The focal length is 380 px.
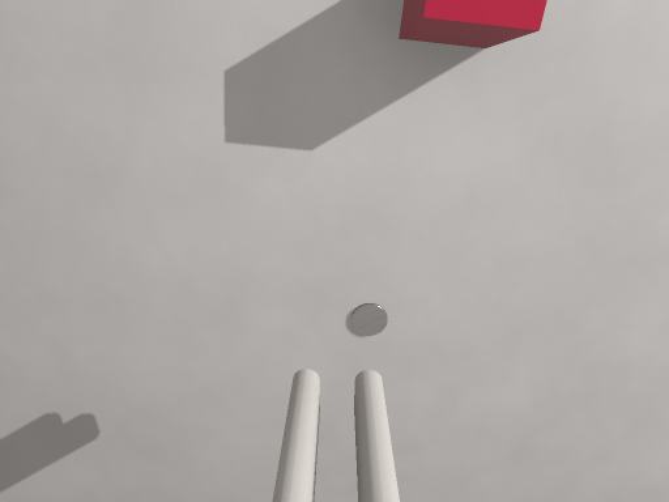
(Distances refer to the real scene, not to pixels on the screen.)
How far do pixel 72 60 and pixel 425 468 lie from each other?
12.24 inches

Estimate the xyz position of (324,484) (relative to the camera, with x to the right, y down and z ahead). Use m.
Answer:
(-0.007, 0.164, 0.269)

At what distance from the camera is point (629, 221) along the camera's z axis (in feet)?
0.665

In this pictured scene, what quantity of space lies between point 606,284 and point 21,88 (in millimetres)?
313

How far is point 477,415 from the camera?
9.80 inches

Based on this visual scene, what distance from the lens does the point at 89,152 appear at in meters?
0.184

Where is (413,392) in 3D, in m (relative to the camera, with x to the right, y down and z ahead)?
(0.050, 0.089, 0.241)

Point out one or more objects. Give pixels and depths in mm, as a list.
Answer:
- coin (369, 319): 219 mm

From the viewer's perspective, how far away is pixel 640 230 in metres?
0.205

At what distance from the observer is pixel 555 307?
221mm

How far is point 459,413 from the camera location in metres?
0.248

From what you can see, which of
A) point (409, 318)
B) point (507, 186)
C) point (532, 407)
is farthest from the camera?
point (532, 407)

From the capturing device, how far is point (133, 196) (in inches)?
7.59

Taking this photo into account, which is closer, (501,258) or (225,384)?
(501,258)

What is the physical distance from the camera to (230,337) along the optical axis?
0.224 meters

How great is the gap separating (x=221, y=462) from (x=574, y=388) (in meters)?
0.236

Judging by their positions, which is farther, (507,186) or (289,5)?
(507,186)

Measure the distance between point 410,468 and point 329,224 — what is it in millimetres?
186
